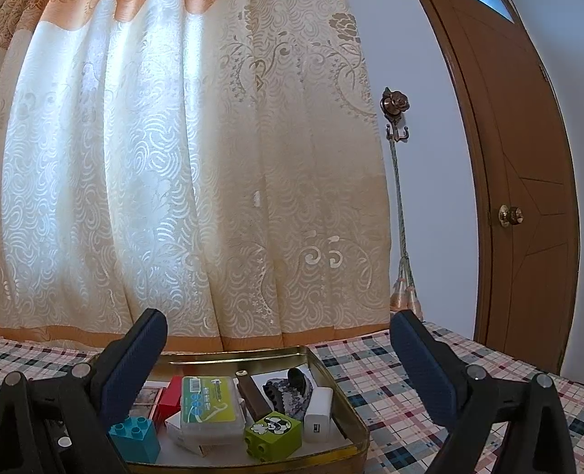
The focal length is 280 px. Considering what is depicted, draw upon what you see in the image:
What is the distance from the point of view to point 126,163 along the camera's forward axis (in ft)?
1.25

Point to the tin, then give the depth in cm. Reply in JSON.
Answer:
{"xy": [358, 428], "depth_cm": 18.0}

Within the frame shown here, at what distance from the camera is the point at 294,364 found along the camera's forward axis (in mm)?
340

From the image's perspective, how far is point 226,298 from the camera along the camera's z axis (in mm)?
432

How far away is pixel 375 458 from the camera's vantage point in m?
0.18

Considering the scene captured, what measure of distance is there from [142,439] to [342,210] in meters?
0.41

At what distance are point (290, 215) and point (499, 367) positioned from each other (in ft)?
1.28

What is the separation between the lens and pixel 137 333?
0.274 ft

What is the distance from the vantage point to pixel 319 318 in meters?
0.46

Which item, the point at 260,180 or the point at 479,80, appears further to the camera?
the point at 479,80

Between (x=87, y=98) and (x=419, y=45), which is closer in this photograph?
(x=87, y=98)

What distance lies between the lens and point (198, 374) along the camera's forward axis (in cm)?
31.5

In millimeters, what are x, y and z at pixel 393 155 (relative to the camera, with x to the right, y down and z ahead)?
(213, -168, 541)

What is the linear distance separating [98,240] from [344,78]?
49.3 cm

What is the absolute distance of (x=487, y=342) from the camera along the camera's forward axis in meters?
0.63

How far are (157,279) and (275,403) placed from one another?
26.7 centimetres

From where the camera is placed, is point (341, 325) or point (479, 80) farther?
point (479, 80)

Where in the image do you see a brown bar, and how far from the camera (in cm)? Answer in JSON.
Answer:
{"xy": [251, 395], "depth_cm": 25.9}

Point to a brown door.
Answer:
[525,191]

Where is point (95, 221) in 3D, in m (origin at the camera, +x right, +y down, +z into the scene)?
(-0.308, -0.023, 0.362)
